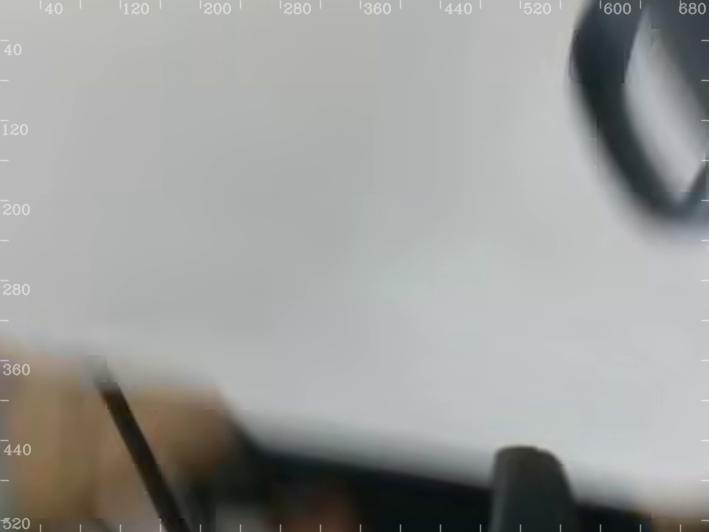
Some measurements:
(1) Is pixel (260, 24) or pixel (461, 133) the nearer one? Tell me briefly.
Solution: Pixel (260, 24) is the nearer one.
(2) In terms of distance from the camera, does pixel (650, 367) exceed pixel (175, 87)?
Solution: yes
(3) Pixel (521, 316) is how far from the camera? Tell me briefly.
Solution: Roughly 42.1 cm.
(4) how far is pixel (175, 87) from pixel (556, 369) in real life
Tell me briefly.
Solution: Roughly 27.1 cm in a straight line.
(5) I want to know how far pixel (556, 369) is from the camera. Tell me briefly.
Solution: About 47.8 cm.
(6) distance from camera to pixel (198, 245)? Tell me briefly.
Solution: It's 33.4 cm away.
